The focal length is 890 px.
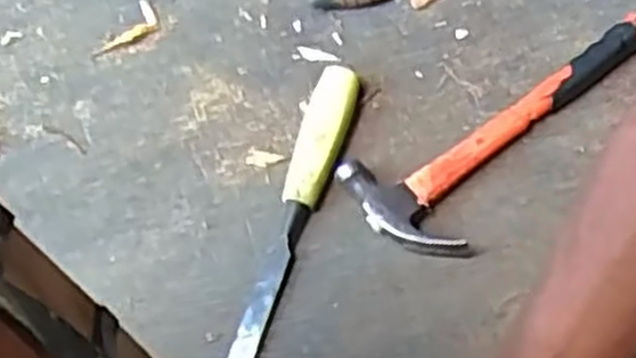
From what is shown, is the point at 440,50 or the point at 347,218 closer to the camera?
the point at 347,218

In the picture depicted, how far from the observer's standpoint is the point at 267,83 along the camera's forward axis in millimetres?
680

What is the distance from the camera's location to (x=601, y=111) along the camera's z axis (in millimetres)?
625

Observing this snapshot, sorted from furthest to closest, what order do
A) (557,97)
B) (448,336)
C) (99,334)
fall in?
(557,97), (448,336), (99,334)

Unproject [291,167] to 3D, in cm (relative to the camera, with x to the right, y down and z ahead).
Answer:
(-1.8, -0.9, 62.3)

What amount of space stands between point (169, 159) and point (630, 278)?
0.37 m

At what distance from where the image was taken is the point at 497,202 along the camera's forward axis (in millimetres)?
603

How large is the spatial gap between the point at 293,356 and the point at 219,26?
27.6 centimetres

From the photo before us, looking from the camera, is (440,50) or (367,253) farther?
(440,50)

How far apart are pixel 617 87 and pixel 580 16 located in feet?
0.24

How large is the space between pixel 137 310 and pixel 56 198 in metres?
0.11

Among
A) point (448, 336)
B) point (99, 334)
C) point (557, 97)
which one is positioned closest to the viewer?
point (99, 334)

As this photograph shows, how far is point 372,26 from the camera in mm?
690

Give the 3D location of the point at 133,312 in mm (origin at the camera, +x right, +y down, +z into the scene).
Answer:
(-118, 86, 604)

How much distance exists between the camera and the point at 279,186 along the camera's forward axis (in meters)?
0.63

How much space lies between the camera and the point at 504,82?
64.9 centimetres

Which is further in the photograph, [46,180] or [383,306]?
[46,180]

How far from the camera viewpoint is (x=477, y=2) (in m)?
0.69

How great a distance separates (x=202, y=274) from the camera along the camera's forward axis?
0.61m

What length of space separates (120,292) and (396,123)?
22.1 cm

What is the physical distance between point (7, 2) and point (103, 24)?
0.273 ft

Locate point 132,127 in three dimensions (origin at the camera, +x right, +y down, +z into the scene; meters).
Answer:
(-0.135, -0.039, 0.676)

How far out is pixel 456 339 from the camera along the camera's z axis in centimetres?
56.7
